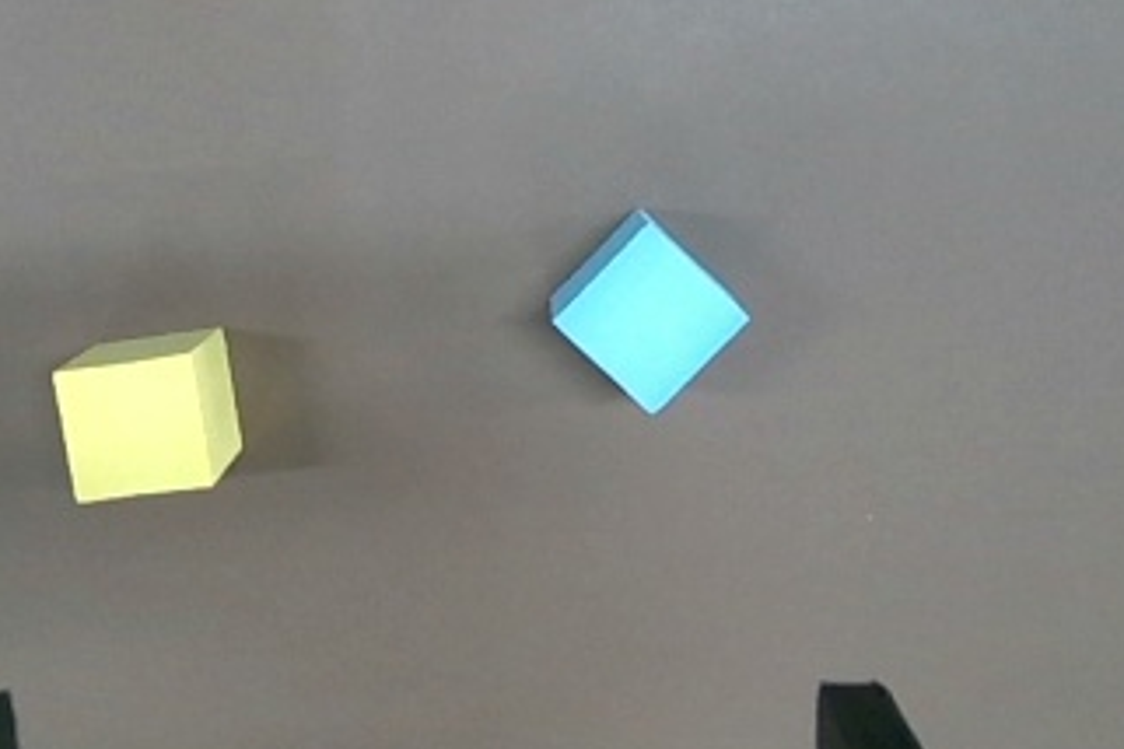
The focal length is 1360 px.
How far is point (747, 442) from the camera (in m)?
0.64
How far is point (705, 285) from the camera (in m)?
0.58
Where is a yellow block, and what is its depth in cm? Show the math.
Position in the image: (145, 407)
Opposite edges: (64, 429), (234, 403)
Apparent span = √((234 − 64)² + (429 − 403)²) = 172 px
Real span ≈ 7.5 cm
Distance = focal length × real span ÷ apparent span = 1360 × 7.5 ÷ 172 = 59.3 cm
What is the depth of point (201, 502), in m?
0.65
